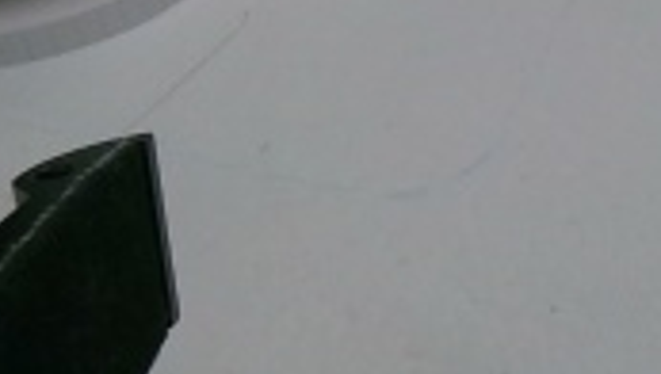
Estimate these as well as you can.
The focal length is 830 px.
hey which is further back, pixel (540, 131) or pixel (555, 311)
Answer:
Pixel (540, 131)
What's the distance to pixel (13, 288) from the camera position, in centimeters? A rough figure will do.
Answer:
7cm
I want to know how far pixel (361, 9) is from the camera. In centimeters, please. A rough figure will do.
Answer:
36cm
